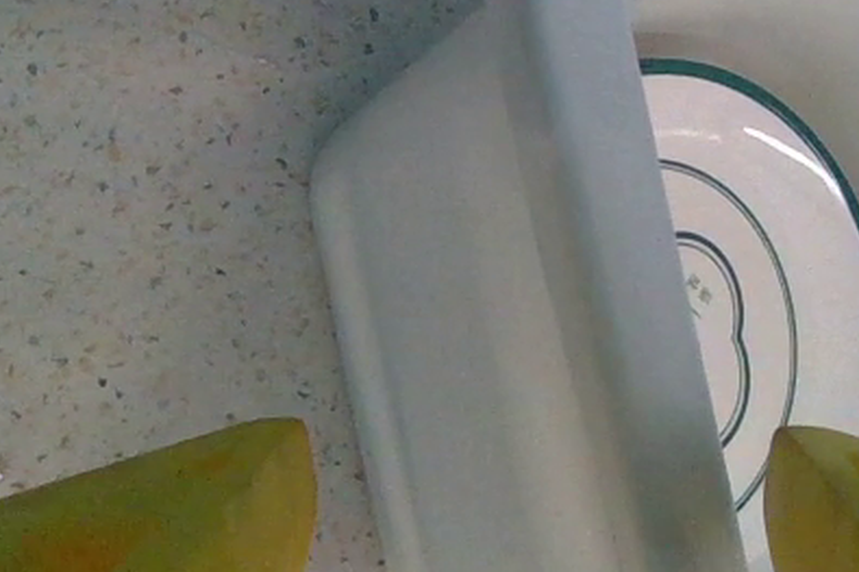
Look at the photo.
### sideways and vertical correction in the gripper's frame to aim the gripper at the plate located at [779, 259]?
right by 3.2 in, then down by 3.4 in

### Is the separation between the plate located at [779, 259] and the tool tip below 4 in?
no

